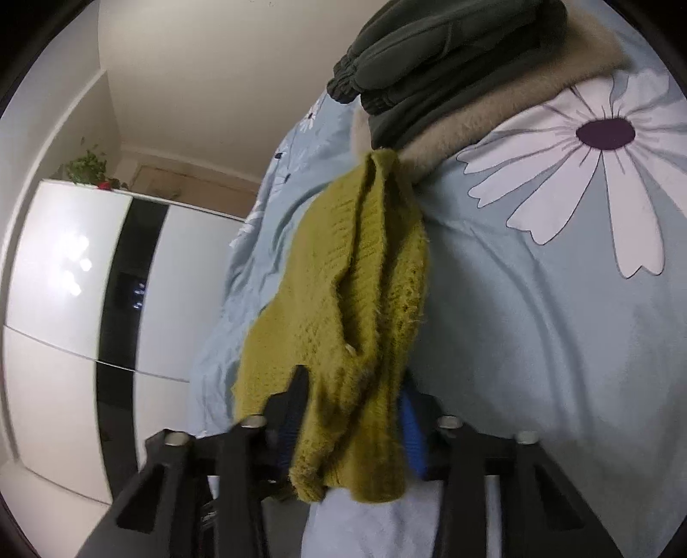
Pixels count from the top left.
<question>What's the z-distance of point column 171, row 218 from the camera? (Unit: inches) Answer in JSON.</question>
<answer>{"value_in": 50.4}</answer>
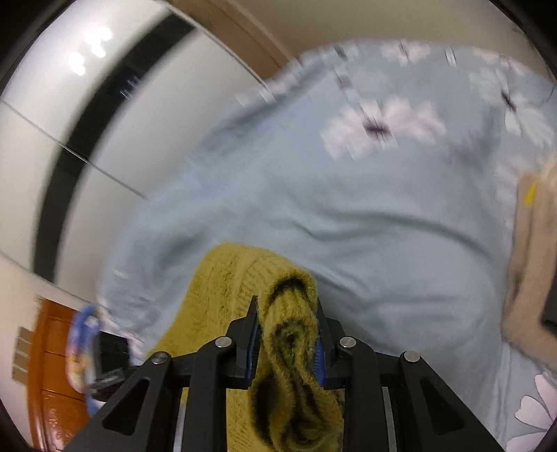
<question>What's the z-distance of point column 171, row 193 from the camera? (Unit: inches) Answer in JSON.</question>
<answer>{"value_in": 21.3}</answer>
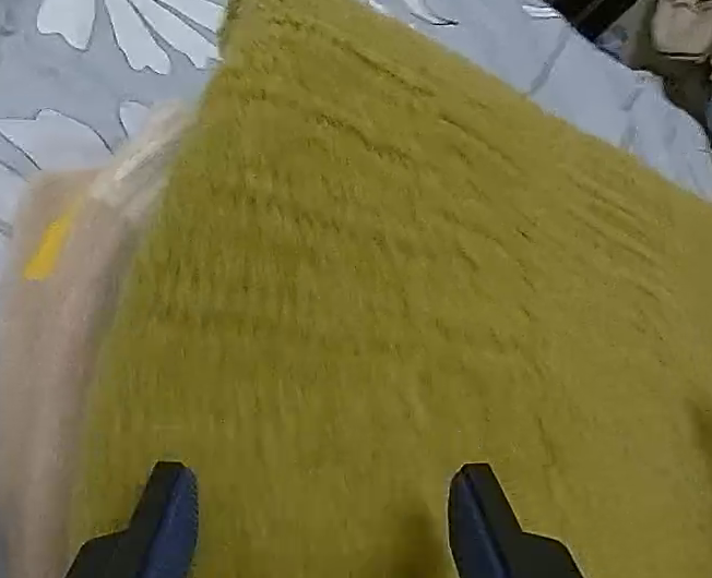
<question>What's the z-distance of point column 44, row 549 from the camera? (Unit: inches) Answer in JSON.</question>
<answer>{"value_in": 6.4}</answer>
